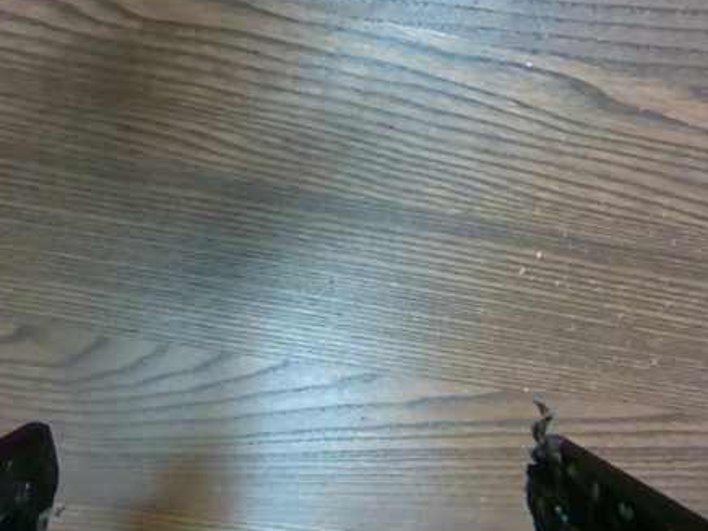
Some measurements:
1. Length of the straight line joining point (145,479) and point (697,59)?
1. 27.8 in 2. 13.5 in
2.
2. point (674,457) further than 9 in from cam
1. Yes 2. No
1.
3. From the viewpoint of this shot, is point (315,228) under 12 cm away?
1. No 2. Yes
1.
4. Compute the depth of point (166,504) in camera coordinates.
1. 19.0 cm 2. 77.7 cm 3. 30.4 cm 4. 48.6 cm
3.
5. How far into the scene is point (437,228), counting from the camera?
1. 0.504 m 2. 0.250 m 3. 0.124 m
2.
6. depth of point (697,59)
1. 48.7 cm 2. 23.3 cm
2.
